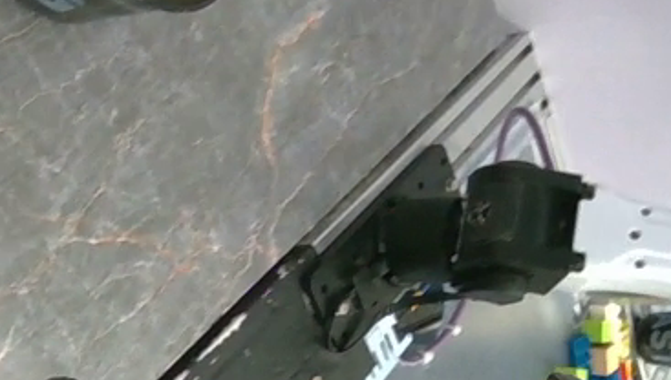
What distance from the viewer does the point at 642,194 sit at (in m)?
0.827

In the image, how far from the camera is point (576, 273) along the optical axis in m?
0.496

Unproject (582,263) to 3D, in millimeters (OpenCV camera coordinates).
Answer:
(153, 47, 490)

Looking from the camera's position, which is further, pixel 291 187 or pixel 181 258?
pixel 291 187

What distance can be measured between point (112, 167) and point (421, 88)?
307 mm

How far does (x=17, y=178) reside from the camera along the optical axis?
0.382 m

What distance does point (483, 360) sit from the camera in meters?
0.708

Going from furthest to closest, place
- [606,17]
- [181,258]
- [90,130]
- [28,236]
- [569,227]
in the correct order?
[606,17], [569,227], [181,258], [90,130], [28,236]

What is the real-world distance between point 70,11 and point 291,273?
22.5 cm

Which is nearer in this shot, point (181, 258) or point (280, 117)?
point (181, 258)

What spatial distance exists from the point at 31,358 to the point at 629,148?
63.4cm

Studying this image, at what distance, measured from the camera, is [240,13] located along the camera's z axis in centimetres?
50.5

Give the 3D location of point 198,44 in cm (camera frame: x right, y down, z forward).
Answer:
(-8.1, -8.4, 47.8)

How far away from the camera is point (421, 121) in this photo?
0.654 meters

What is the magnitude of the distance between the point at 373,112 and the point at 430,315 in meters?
0.166

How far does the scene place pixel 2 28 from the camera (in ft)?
1.258

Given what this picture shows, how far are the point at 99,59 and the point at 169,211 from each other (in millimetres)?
89

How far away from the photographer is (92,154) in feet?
1.362

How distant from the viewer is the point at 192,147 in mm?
468

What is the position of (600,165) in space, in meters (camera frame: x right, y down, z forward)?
(0.276, -0.024, 0.838)

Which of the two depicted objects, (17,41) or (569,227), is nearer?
(17,41)

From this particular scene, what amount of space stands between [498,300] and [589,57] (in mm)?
357

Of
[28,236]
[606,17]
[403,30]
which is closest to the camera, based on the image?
[28,236]
